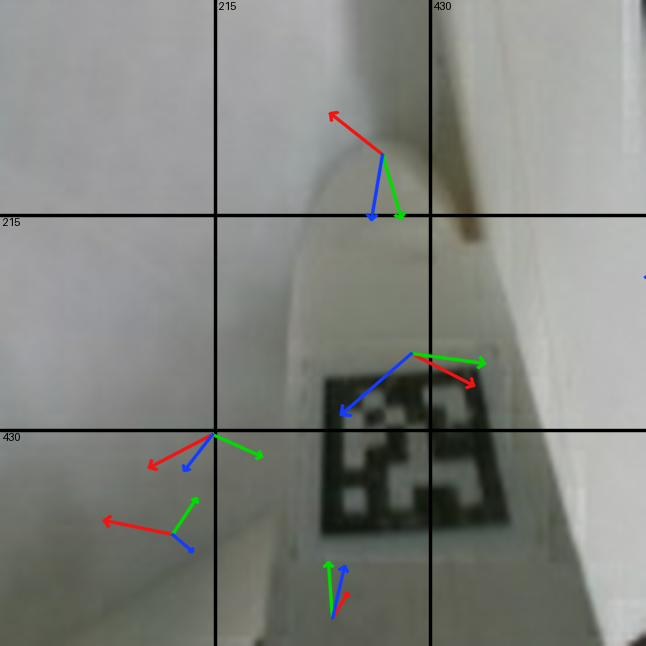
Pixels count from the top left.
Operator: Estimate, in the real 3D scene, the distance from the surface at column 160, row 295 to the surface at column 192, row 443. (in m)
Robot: 0.019
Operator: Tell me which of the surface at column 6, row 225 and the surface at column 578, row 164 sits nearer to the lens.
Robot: surface at column 578, row 164
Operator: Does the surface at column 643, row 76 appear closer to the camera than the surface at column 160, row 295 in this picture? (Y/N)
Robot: Y
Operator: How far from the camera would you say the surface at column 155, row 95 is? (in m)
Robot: 0.138
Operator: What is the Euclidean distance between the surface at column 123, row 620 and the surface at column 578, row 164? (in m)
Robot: 0.106
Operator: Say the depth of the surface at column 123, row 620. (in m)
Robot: 0.159
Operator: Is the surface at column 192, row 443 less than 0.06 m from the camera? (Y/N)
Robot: N
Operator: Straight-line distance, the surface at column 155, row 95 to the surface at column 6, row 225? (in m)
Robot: 0.032
